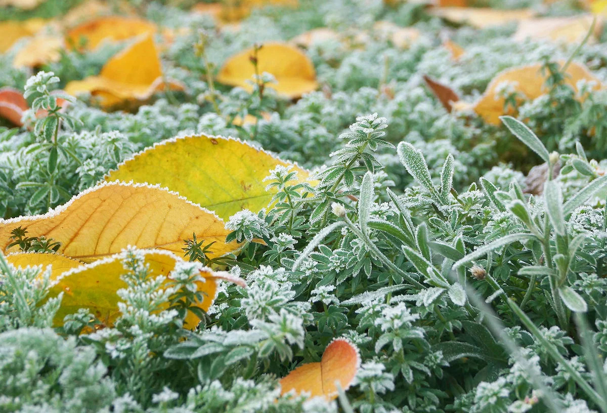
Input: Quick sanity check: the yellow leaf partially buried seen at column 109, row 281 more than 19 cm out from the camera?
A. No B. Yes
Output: B.
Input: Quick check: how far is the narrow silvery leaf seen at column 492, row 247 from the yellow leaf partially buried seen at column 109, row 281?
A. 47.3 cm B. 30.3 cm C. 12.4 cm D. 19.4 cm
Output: C.
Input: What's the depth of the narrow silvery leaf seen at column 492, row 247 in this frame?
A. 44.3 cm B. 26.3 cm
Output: B.
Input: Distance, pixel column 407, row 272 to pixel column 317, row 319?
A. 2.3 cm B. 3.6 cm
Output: B.
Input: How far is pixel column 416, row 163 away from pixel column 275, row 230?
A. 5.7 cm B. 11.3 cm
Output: A.
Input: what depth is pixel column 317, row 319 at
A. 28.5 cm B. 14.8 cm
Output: A.
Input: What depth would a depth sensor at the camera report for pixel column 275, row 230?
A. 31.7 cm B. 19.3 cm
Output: A.
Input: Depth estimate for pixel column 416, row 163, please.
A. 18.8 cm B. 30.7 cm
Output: B.
